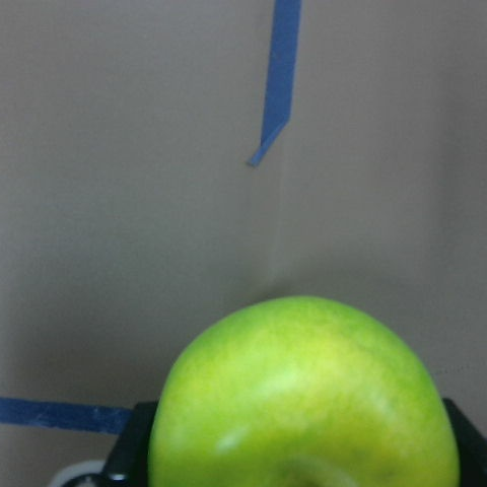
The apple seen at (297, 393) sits 44 millimeters from the gripper's fingertips.
